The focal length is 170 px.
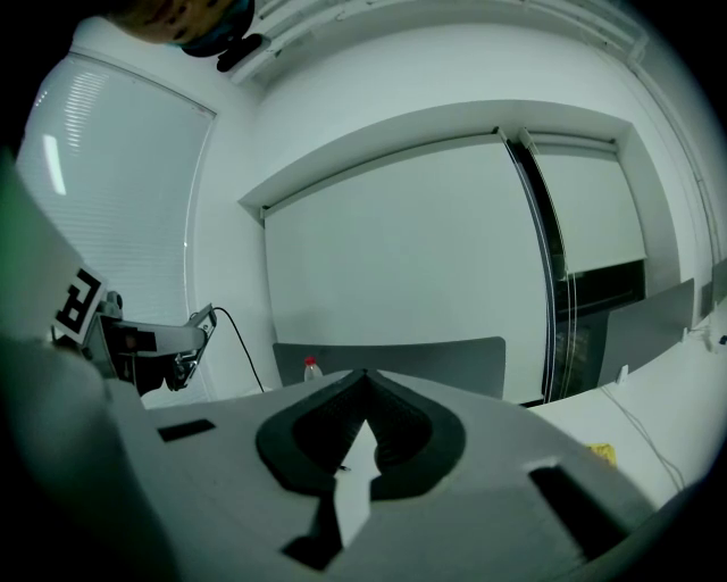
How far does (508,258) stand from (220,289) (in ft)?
3.942

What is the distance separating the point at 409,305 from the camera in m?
0.617

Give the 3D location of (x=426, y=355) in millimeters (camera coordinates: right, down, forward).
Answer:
(160, 178, 418)

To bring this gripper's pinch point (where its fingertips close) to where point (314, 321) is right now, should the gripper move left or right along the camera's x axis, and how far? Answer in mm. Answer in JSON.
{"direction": "left", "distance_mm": 235}

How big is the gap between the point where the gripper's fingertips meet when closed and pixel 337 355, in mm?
452

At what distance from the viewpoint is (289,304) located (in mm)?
831

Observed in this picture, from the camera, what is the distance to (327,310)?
2.448ft

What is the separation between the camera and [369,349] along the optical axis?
47.9cm

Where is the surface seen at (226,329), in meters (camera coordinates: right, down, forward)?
(-0.655, 0.197, 0.665)

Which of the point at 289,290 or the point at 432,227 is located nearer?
the point at 432,227

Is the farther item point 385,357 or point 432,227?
point 432,227

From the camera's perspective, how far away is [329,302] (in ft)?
2.427

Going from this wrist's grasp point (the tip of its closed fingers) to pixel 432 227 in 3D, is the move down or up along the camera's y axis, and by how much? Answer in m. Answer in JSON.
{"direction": "up", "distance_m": 0.269}

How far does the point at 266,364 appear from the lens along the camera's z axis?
808 millimetres

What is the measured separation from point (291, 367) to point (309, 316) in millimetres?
253

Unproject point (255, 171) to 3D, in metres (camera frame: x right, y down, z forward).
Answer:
(-0.609, -0.642, 0.738)

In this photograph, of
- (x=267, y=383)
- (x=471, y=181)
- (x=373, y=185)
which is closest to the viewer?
(x=471, y=181)

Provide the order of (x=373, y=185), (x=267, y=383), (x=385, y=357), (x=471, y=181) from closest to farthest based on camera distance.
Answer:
(x=385, y=357)
(x=471, y=181)
(x=373, y=185)
(x=267, y=383)

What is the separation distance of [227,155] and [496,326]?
63.31 inches

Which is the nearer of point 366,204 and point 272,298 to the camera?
point 366,204

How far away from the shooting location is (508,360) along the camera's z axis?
486 millimetres

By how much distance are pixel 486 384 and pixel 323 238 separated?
801mm

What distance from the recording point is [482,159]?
49.2 cm

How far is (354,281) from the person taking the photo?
694 millimetres

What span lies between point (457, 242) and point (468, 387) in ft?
1.507

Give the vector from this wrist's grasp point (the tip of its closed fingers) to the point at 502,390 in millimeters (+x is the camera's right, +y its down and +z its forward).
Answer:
(371, 221, 234)

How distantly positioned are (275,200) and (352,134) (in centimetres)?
58.8
